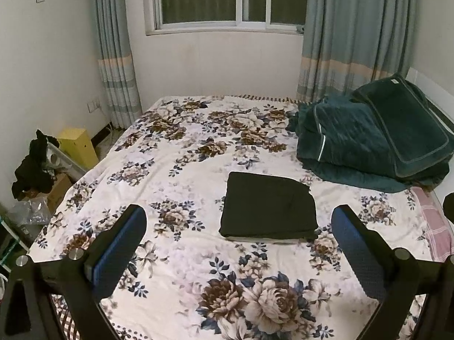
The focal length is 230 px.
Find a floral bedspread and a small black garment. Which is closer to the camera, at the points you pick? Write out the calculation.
Floral bedspread: at (196, 295), depth ≈ 57.2 cm
Small black garment: at (263, 206), depth ≈ 75.9 cm
Comparison: 57.2 < 75.9
Closer to the camera: floral bedspread
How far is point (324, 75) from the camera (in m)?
1.676
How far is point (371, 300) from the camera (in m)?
0.520
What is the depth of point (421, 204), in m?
0.836
